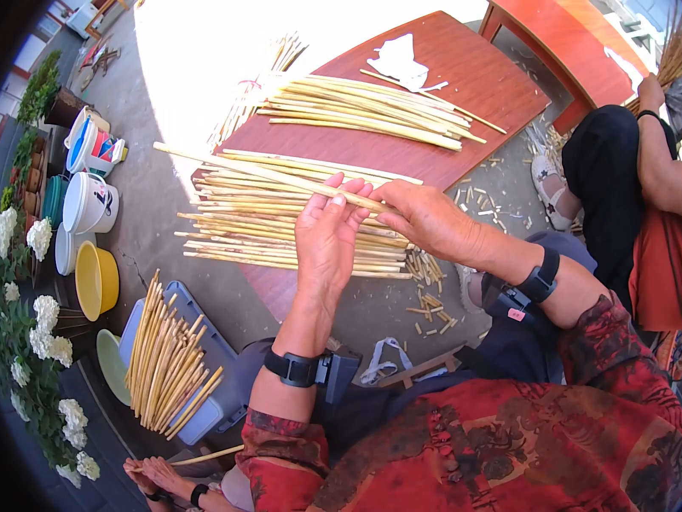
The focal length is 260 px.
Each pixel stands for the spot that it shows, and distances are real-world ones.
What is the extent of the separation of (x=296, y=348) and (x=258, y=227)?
0.325 meters

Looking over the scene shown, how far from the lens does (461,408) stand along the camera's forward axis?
0.237 m

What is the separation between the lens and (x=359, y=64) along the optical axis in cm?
52.4

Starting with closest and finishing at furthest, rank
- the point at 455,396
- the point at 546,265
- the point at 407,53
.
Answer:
the point at 546,265
the point at 455,396
the point at 407,53

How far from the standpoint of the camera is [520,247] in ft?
0.760

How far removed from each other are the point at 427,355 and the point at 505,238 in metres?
0.536

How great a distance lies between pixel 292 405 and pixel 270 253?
34.3 cm

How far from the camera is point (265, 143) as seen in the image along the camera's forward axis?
559 millimetres

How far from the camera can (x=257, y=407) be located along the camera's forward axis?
0.259 m

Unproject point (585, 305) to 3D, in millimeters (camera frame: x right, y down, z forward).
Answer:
(274, 59, 196)

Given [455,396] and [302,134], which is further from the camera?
[302,134]

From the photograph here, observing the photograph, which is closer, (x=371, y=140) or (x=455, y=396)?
(x=455, y=396)

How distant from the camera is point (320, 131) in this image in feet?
1.759

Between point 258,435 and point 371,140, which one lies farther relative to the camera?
point 371,140

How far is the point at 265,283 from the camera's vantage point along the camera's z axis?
54.2 cm

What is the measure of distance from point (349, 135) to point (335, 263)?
36.6 cm

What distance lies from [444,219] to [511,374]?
287mm

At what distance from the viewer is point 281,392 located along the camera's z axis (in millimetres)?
257

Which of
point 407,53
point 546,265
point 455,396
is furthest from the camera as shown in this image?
point 407,53

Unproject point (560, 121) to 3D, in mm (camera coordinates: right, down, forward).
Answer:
(734, -465, 570)

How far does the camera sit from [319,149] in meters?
0.537

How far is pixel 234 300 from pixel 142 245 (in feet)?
1.782

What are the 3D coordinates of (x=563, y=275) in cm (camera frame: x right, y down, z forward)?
(23.8, 2.2, 20.7)
